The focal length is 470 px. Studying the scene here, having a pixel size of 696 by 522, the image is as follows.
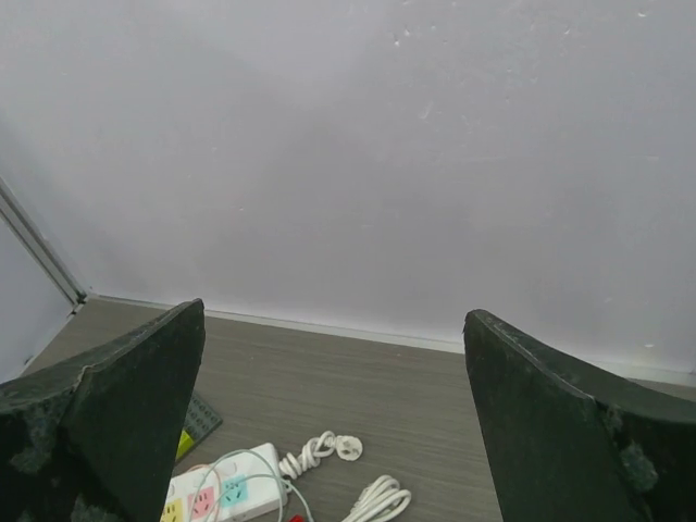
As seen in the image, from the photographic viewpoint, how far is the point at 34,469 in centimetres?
6.8

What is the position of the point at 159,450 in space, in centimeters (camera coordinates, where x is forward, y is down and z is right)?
(11.3, 4.6, -4.6)

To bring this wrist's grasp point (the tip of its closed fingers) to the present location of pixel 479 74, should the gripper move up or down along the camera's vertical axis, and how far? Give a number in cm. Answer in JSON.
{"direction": "up", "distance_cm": 20.5}

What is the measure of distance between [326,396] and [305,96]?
430 millimetres

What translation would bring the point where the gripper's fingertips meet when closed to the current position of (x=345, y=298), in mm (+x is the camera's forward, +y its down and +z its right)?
(618, 44, 0)

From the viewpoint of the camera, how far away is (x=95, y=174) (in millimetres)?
739

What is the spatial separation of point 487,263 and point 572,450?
0.57 m

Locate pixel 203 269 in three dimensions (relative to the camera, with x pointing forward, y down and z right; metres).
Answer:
(0.822, 0.014, -0.253)

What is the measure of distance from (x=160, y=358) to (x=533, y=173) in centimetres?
50.2

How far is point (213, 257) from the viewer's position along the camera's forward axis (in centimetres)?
79.2

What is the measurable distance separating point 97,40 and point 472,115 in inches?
18.26

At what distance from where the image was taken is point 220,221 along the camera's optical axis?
0.73m

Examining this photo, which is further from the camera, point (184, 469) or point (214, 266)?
point (214, 266)

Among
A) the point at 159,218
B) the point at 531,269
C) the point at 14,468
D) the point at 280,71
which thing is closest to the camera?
the point at 14,468

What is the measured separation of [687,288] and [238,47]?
60.4 cm

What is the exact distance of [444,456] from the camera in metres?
0.62

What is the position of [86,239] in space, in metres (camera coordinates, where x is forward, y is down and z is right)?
(0.869, -0.040, -0.490)

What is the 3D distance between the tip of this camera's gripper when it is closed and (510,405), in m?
0.06

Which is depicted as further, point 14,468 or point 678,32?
point 678,32

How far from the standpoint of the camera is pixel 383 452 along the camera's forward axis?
2.072 ft

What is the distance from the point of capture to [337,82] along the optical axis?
52.2 cm

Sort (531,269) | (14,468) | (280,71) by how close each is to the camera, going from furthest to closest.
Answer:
(531,269) > (280,71) > (14,468)

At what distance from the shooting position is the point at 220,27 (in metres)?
0.52

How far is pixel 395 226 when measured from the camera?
63.8 centimetres

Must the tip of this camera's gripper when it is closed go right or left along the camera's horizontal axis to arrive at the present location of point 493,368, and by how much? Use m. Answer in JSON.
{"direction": "right", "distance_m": 0.042}

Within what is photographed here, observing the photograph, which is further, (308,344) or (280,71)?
(308,344)

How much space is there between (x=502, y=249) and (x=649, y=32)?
28.1cm
